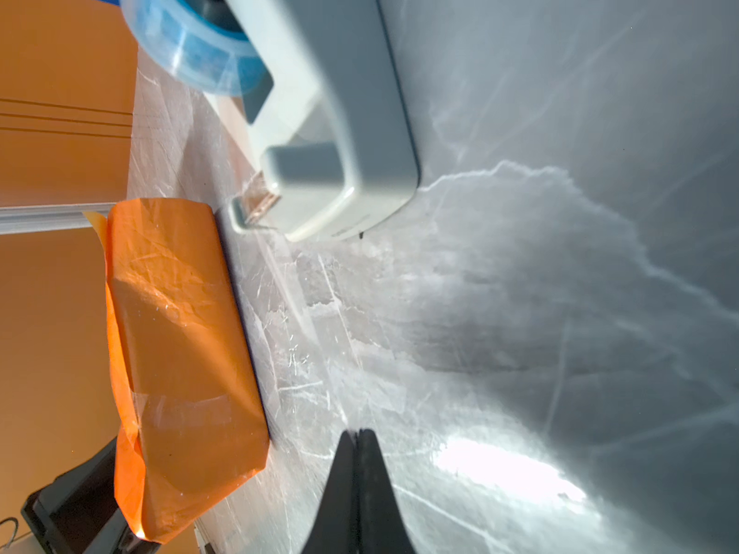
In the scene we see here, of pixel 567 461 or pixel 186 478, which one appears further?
pixel 186 478

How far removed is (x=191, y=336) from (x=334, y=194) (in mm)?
184

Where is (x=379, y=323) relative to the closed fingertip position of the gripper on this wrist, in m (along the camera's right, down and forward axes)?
(0.009, -0.031, 0.027)

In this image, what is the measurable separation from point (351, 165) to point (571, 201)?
5.2cm

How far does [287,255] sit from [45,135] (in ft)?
2.024

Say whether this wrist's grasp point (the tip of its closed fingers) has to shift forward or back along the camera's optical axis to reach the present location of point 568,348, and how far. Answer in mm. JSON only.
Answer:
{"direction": "back", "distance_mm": 20}

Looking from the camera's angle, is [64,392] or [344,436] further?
[64,392]

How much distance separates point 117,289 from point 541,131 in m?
0.243

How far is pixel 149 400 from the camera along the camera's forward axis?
0.193 m

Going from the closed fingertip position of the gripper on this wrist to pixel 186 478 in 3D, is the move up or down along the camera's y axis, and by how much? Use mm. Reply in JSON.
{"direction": "down", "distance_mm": 72}

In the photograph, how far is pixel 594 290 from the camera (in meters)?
0.070

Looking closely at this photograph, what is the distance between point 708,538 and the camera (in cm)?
6.4

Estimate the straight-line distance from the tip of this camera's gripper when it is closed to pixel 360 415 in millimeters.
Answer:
50

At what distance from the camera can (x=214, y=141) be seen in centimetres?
22.0

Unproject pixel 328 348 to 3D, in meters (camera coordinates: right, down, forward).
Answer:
(-0.021, 0.033, 0.155)

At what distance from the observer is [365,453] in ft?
0.268

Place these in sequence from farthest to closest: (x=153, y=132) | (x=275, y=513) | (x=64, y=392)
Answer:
(x=64, y=392)
(x=153, y=132)
(x=275, y=513)

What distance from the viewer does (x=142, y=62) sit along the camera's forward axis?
35.1 cm

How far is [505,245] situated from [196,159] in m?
0.272

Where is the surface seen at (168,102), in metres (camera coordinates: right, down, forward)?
(-0.199, -0.163, 0.295)

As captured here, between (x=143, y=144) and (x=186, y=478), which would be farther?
(x=143, y=144)

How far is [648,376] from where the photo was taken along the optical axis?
0.216ft

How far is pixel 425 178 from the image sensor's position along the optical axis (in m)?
0.095

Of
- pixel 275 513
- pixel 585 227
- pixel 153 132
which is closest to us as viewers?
pixel 585 227

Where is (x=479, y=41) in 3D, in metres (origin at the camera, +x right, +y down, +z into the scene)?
(0.027, -0.055, 0.076)

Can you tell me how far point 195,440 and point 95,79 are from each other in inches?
19.53

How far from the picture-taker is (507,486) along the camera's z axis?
3.74 inches
